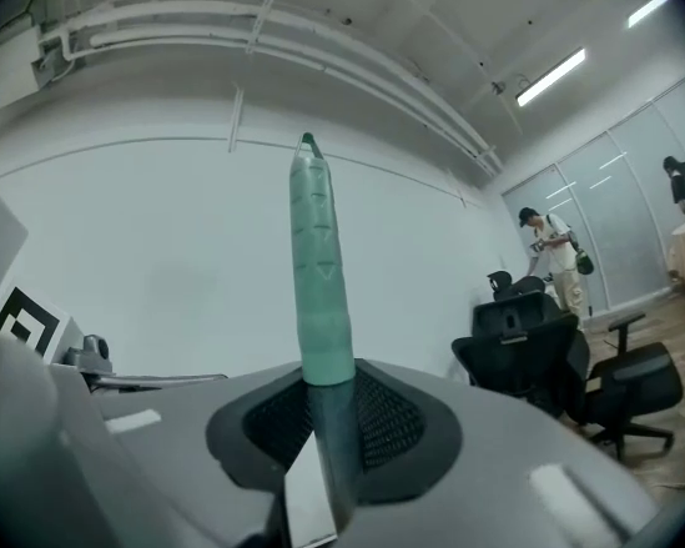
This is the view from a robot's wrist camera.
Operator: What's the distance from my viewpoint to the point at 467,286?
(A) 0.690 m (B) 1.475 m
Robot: (B)
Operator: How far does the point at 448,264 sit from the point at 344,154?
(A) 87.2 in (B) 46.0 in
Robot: (B)
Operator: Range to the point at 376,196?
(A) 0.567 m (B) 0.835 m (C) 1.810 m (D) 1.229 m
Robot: (D)
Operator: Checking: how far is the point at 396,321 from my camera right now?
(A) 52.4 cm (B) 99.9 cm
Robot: (B)
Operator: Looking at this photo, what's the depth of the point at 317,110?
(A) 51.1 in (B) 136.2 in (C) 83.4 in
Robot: (A)
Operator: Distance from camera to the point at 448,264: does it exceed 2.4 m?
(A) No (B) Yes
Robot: (A)
